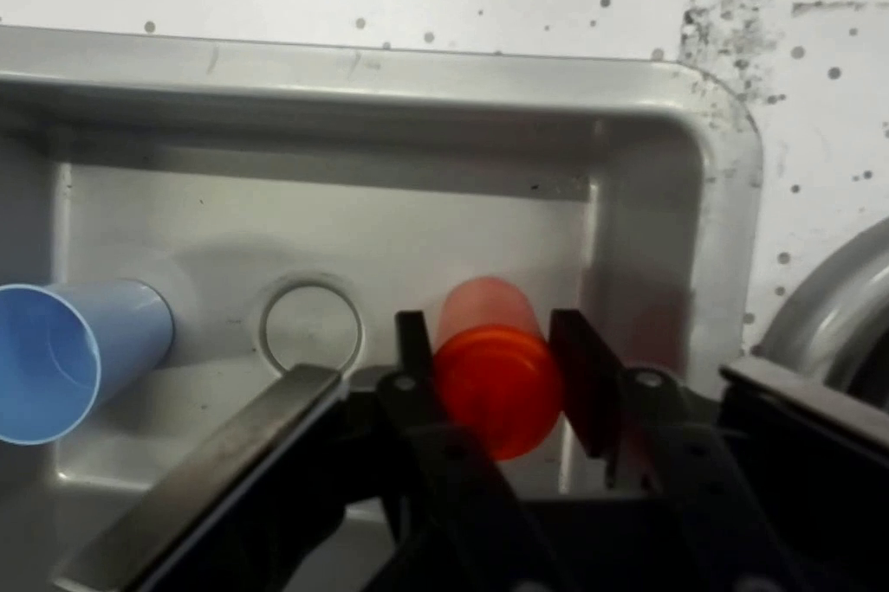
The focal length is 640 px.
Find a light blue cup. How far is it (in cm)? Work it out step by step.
Location: (50, 344)
Opposite edges: (56, 285), (63, 434)
Size in pixels = sqrt((63 - 56)**2 + (434 - 285)**2) = 149 px
True size ~ 4.6 cm
Depth = focal length * true size / size in pixels = 640 * 4.6 / 149 = 19.8 cm
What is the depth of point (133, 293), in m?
0.232
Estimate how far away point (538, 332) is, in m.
0.155
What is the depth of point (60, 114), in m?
0.234
